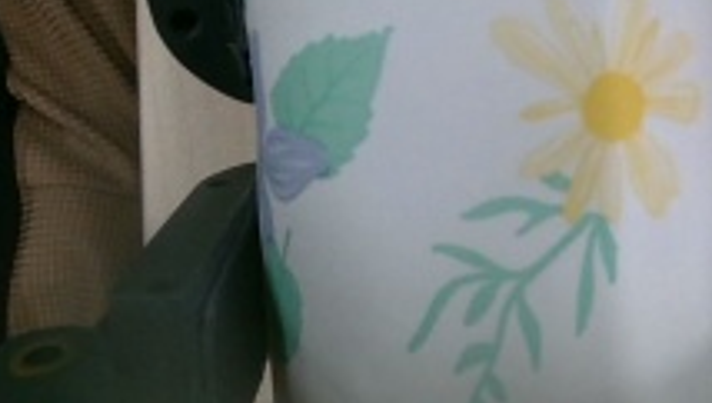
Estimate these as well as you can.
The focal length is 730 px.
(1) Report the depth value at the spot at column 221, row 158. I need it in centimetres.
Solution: 16.0 centimetres
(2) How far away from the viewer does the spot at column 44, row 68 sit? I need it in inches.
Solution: 9.8 inches
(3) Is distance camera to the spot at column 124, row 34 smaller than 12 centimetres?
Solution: No
